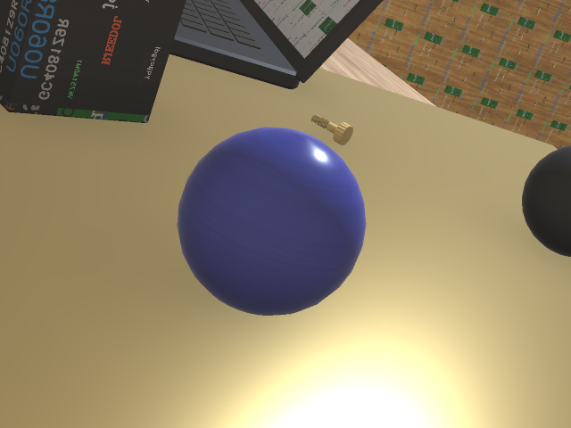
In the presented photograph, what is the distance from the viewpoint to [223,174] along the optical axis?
0.239 metres

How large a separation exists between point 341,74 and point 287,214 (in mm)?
450

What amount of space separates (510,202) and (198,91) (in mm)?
188

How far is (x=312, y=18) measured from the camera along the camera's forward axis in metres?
0.580

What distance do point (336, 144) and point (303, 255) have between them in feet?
0.804

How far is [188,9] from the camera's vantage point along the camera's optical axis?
1.985 feet

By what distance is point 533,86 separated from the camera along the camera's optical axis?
3.902 metres

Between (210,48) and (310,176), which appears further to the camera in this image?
(210,48)

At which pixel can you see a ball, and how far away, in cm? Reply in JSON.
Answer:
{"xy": [271, 221], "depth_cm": 23.1}

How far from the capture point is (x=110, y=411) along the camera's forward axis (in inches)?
7.80

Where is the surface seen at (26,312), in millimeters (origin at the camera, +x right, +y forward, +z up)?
(-67, 222, -26)

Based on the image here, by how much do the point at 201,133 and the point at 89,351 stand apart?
0.668ft

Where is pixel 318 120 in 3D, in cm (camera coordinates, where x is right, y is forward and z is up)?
(1.9, 47.9, 5.2)

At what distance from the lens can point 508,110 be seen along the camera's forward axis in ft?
12.893

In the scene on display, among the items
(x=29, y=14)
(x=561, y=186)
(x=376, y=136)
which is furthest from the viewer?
(x=376, y=136)

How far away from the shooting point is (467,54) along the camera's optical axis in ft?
12.382

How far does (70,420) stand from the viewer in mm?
191

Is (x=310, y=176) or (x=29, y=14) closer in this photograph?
(x=310, y=176)
